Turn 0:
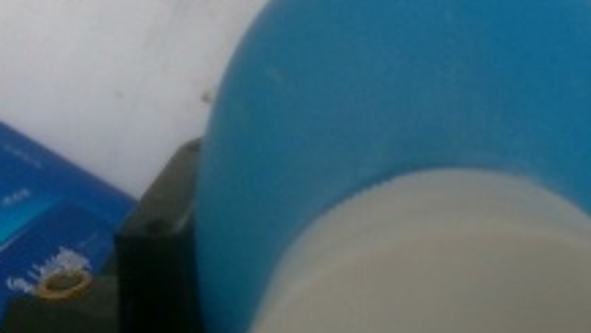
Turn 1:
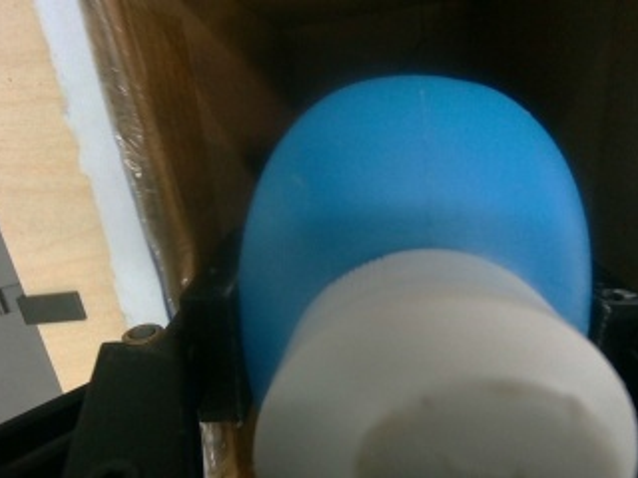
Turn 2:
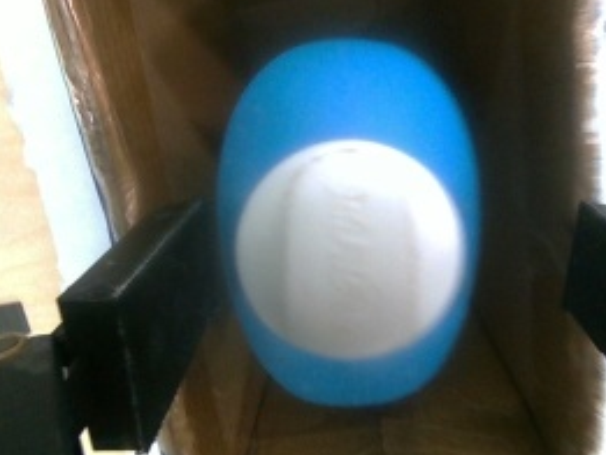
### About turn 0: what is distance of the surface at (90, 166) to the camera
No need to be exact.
400 mm

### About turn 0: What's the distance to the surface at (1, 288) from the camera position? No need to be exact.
270 mm

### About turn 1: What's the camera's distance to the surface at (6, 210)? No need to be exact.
293 mm

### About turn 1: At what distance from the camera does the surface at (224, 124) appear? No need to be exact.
112 mm

